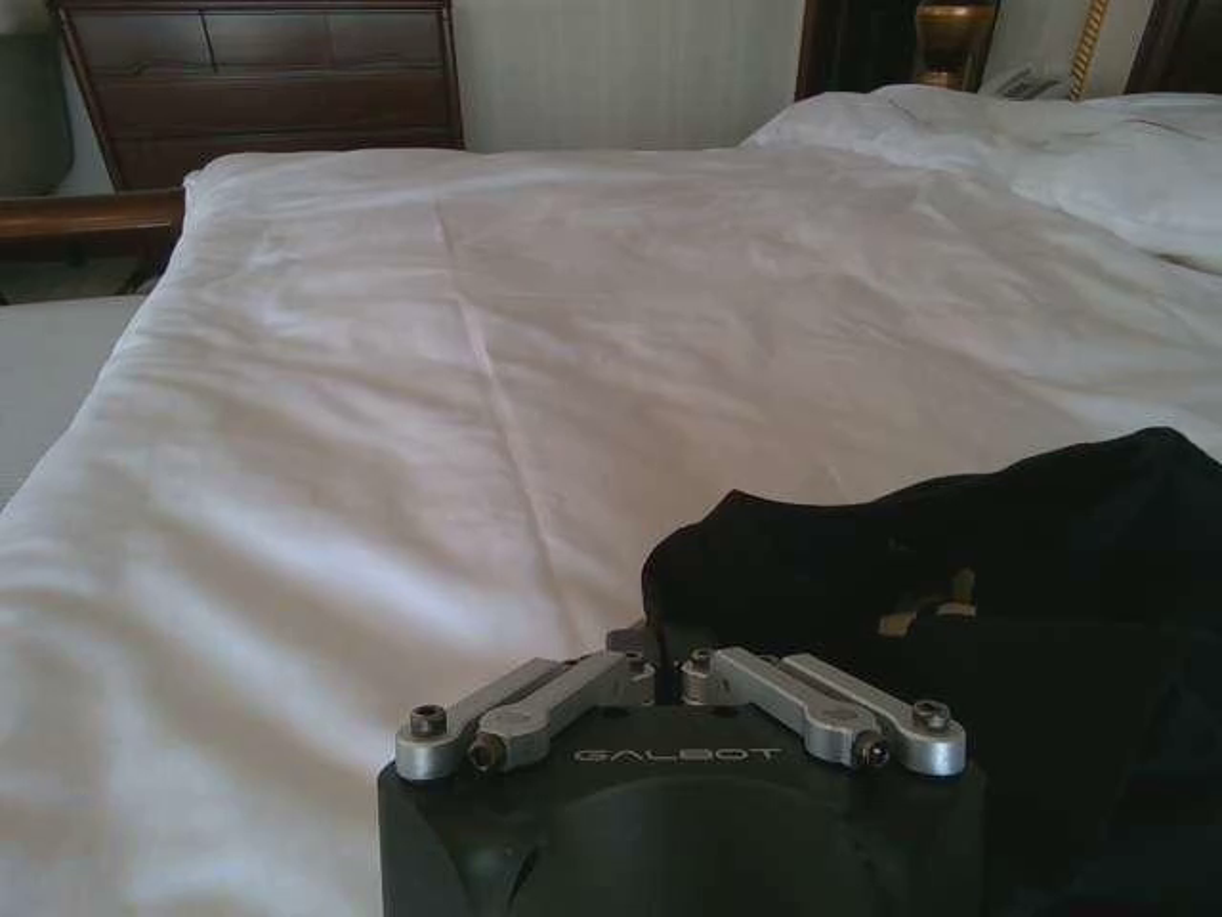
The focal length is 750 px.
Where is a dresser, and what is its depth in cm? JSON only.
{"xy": [268, 69], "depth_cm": 239.2}
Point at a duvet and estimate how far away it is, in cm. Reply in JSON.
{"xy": [480, 384], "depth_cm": 52.7}
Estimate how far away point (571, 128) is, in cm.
320.8
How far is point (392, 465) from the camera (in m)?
0.45
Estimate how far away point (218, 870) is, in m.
0.24
